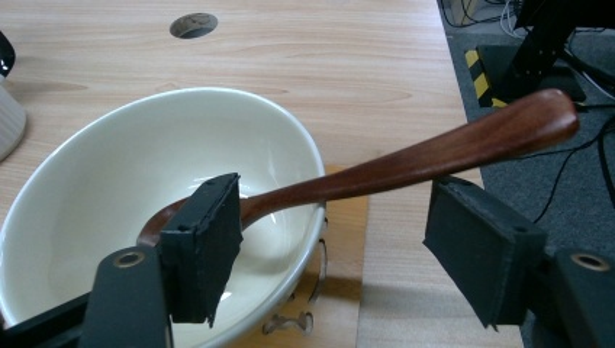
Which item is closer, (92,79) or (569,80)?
(92,79)

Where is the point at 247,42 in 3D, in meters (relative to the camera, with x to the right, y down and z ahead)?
(-0.056, -0.125, 0.299)

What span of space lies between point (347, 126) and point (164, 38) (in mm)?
213

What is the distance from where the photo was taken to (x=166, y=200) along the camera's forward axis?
17.5 cm

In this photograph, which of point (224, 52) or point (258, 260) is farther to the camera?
point (224, 52)

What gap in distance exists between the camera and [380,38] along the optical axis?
11.55 inches

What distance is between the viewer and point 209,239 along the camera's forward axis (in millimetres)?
74

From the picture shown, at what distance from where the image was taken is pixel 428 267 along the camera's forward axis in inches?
6.60

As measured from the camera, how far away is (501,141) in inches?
2.74

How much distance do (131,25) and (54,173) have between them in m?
0.261

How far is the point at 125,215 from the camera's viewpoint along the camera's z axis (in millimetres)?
160

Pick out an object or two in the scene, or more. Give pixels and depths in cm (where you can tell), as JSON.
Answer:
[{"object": "wooden spoon", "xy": [406, 164]}, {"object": "white bowl", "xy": [144, 145], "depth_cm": 16.1}]

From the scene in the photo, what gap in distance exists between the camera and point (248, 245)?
17.8 cm

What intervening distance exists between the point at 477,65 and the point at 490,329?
4.130ft

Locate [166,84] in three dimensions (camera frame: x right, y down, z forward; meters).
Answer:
(-0.120, -0.076, 0.268)

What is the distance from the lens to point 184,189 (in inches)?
7.04

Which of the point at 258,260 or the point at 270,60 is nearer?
the point at 258,260

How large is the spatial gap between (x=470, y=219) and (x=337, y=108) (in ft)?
0.579
